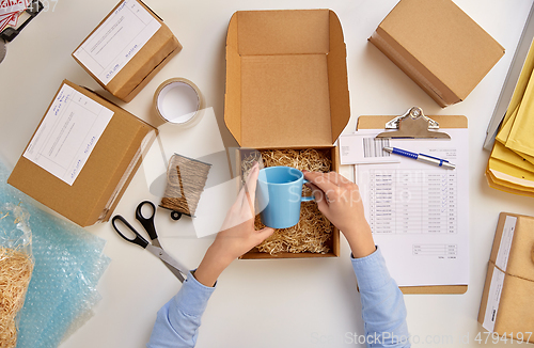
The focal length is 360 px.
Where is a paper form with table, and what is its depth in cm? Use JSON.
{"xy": [420, 209], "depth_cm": 66.2}
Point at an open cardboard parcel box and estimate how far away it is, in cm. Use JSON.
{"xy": [286, 87], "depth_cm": 63.4}
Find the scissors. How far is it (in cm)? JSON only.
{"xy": [154, 239], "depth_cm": 65.9}
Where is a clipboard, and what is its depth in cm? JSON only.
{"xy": [441, 125], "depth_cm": 66.3}
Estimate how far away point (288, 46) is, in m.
0.637
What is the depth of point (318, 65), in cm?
64.3
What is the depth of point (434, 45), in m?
0.597
